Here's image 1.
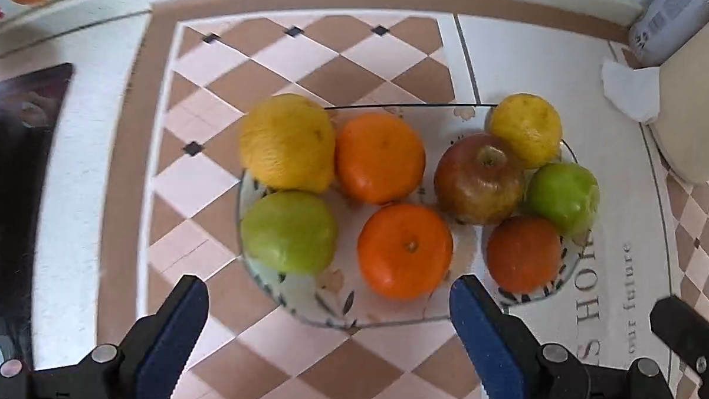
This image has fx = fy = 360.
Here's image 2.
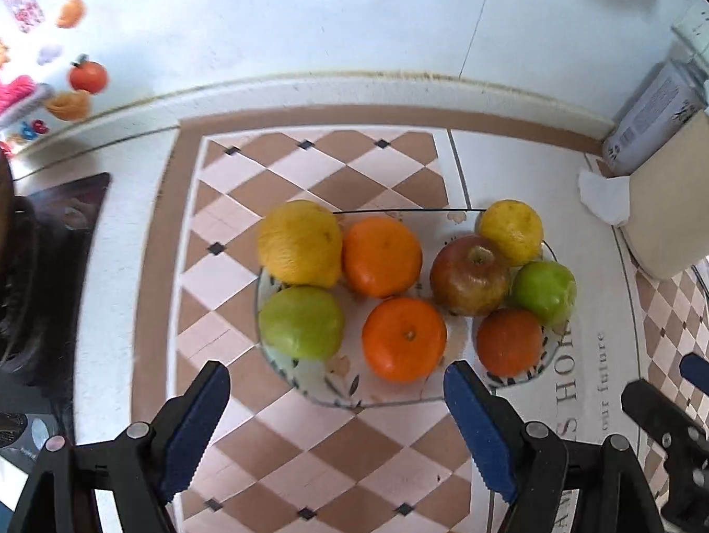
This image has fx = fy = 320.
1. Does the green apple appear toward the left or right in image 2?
right
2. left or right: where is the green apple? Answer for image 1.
right
